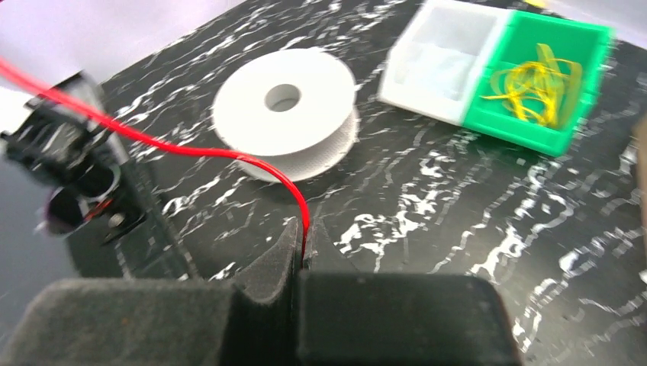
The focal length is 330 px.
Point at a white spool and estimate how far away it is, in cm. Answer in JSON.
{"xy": [305, 130], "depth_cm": 42.0}
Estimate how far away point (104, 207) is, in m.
0.483
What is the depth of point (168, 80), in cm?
62.2
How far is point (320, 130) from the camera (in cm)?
41.5
